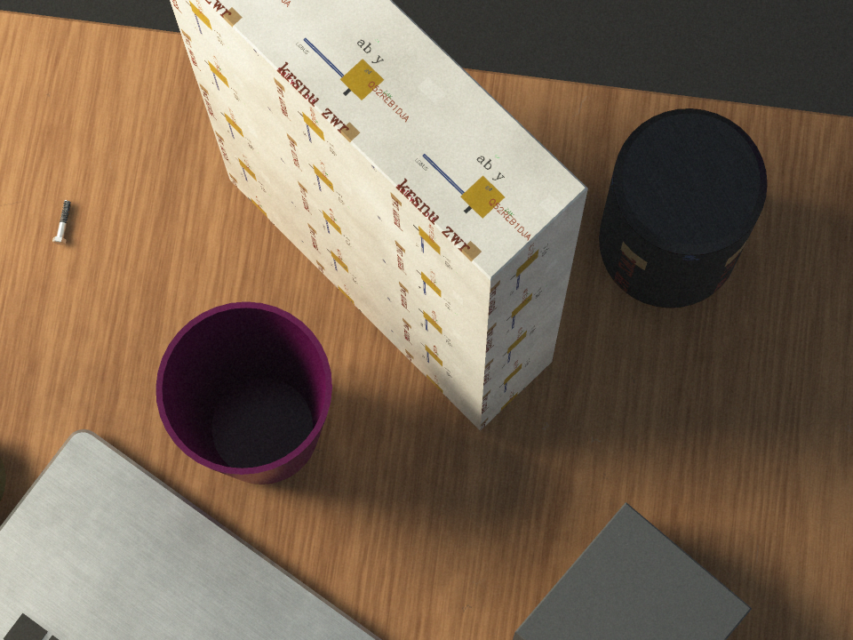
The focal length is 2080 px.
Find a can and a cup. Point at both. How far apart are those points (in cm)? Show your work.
Can: at (681, 206), depth: about 99.6 cm
Cup: at (245, 391), depth: about 108.5 cm
Gap across the image: about 23.4 cm
Depth gap = 108.5 - 99.6 = 8.9 cm
Distance = sqrt(gap across the image^2 + depth gap^2) = sqrt(23.4^2 + 8.9^2) = 25.0 cm
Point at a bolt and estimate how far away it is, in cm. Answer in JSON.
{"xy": [62, 224], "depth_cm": 110.7}
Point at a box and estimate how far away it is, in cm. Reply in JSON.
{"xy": [394, 182], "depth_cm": 80.2}
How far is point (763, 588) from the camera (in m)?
1.061
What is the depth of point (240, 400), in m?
1.084
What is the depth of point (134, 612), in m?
1.050
